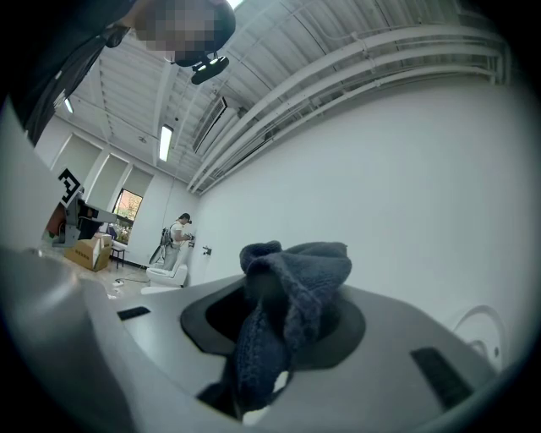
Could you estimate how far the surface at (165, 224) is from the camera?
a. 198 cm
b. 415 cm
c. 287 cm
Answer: c.
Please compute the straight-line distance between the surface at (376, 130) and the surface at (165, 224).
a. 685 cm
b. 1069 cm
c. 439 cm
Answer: c.
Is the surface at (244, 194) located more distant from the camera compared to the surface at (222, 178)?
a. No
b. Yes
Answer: a.
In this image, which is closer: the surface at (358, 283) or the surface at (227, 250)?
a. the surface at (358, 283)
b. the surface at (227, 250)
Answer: a.
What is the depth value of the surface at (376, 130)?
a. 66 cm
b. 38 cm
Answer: a.
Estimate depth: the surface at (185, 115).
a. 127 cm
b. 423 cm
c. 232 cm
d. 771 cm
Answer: a.
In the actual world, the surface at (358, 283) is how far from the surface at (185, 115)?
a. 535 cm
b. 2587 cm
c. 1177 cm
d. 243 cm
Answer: d.
